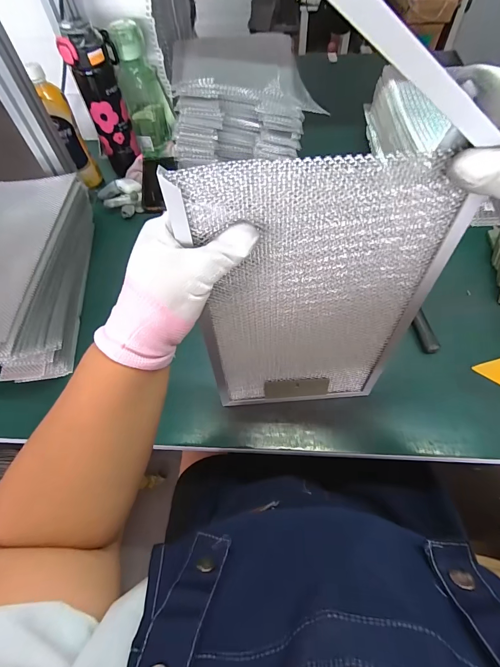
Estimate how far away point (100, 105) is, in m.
0.617
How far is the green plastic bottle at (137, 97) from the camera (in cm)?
69.3
